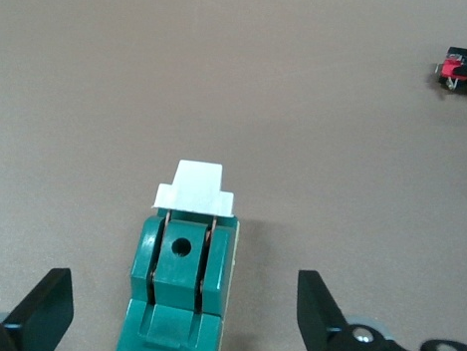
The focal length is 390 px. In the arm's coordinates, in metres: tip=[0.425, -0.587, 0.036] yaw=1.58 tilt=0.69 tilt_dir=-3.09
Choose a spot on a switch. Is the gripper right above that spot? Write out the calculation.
Switch: at (181, 286)
Where the gripper would land: (184, 292)
Offset right in the picture ≈ -0.001 m
Offset up in the picture ≈ 0.001 m
Picture right, in the arm's axes = (cos(yaw), sin(yaw)) = (cos(1.58), sin(1.58)) = (-0.009, 1.000)
Picture up, in the arm's axes = (-sin(yaw), cos(yaw)) = (-1.000, -0.009)
Move = offset right × picture right + offset up × picture up = -0.001 × (-0.009, 1.000) + 0.001 × (-1.000, -0.009) = (-0.001, -0.001) m
Goal = tip + move = (0.425, -0.587) + (-0.001, -0.001) = (0.424, -0.588) m
Length of the move = √((-0.001)² + (-0.001)²) = 0.001 m
Lined up (within 0.02 m)? 0.001 < 0.02, so yes
